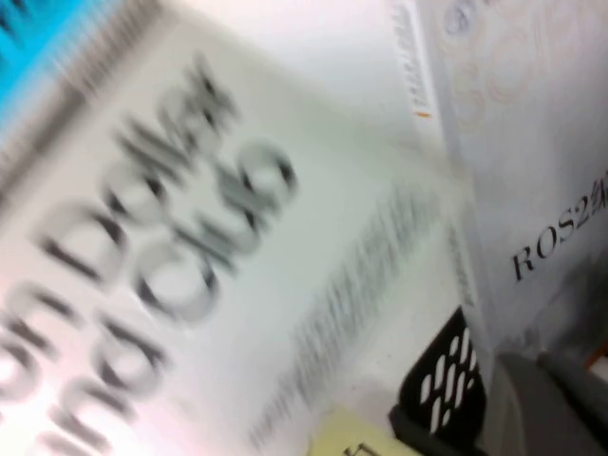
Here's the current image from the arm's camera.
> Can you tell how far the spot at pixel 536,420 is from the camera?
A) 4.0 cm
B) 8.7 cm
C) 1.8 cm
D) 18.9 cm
B)
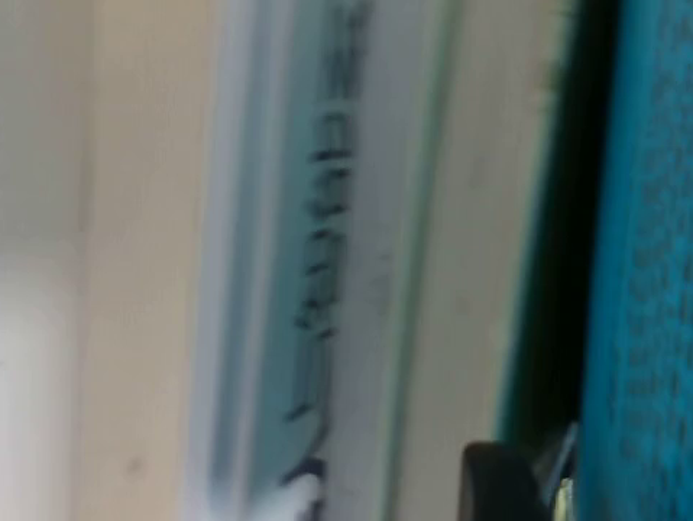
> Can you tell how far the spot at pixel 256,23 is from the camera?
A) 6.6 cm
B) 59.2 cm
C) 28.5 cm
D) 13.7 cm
D)
